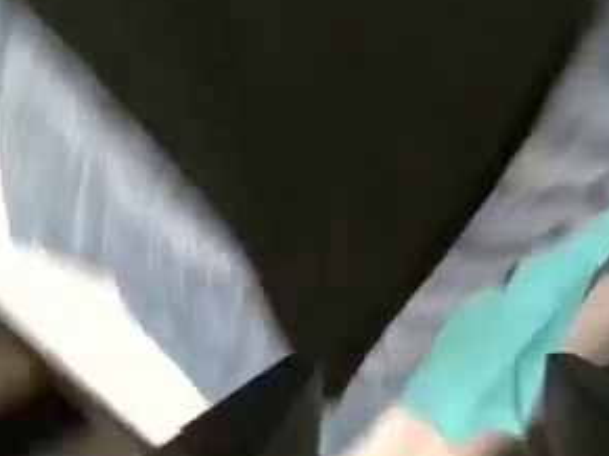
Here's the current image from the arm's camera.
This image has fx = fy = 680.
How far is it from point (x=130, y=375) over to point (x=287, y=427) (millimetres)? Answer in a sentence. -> Measured point to point, point (x=130, y=375) and point (x=287, y=427) are 401 mm apart.
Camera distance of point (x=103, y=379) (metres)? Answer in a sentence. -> Looking through the camera, point (x=103, y=379) is about 0.463 m away.
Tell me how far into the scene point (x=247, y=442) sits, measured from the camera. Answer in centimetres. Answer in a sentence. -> Point (x=247, y=442) has a depth from the camera of 7.1 cm.
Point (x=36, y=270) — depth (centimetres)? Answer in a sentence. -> The z-distance from the camera to point (x=36, y=270) is 45.1 cm.
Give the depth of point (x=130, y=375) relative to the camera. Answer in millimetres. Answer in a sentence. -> Measured from the camera, point (x=130, y=375) is 454 mm away.
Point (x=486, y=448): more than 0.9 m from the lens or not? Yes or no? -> No.
